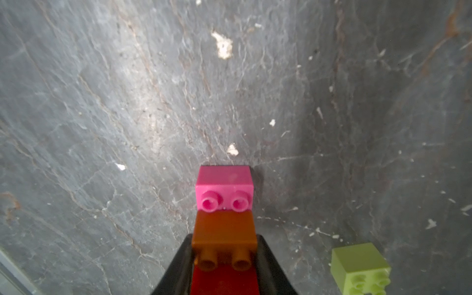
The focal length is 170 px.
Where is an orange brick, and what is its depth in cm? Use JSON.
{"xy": [223, 240], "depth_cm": 7.9}
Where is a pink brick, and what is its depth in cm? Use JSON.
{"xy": [225, 185], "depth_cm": 8.8}
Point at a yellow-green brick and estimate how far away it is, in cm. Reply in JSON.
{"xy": [361, 269], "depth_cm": 12.5}
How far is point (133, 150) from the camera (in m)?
0.10
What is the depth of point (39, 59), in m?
0.08
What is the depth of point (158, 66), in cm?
8.2
